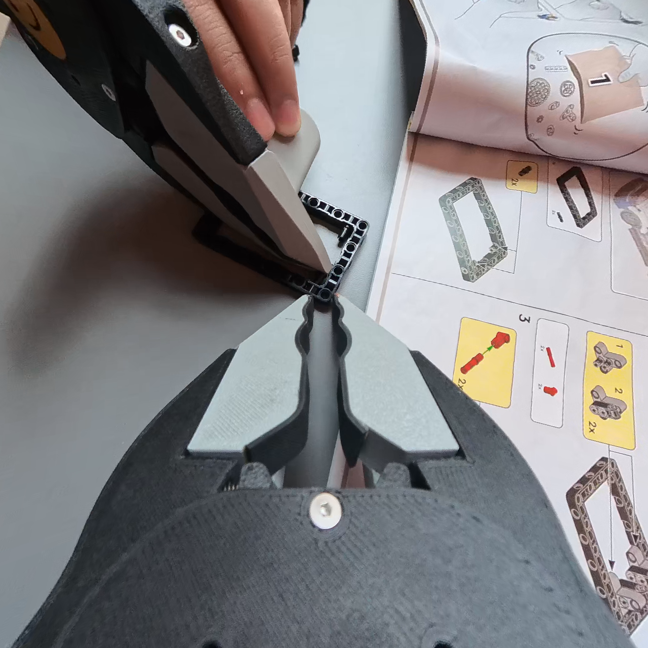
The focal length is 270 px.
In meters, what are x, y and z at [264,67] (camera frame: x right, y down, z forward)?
(-0.023, -0.097, 0.103)

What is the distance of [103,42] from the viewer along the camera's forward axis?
0.09 m

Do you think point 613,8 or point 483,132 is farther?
point 613,8

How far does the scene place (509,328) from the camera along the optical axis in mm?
149

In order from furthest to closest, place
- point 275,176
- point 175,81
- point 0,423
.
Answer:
1. point 0,423
2. point 275,176
3. point 175,81

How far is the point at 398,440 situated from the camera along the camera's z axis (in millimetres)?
67

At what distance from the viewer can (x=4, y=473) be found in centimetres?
12.9

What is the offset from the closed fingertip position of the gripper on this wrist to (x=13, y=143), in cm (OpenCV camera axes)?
(-19.6, -10.0, 1.9)

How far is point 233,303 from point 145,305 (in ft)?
0.16

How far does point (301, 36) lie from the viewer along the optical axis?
0.658 ft

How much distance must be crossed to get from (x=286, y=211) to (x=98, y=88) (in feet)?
0.28

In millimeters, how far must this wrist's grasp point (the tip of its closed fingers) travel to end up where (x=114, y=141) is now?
171

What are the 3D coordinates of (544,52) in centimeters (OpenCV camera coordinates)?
(11.7, -14.5, 14.5)

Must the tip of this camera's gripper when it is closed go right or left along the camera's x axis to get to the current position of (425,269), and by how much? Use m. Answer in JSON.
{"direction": "right", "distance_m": 0.059}

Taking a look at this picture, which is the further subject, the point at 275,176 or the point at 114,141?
the point at 114,141

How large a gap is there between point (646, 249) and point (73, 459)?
33.2cm

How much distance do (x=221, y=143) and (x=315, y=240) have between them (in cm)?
5.5

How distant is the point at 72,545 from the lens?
123 mm

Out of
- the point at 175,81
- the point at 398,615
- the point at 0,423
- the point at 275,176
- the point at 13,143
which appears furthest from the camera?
the point at 13,143

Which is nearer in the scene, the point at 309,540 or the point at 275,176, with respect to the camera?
the point at 309,540

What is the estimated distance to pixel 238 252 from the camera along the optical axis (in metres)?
0.16

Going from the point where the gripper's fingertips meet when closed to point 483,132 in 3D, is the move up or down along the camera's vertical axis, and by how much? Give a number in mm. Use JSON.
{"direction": "up", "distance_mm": 97}

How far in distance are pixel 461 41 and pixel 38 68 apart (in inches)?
10.79

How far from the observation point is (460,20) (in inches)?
6.33

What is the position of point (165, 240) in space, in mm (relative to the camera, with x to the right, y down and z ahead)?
(-93, -49, 160)

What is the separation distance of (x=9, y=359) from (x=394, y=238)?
0.710ft

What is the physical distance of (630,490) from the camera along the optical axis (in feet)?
0.43
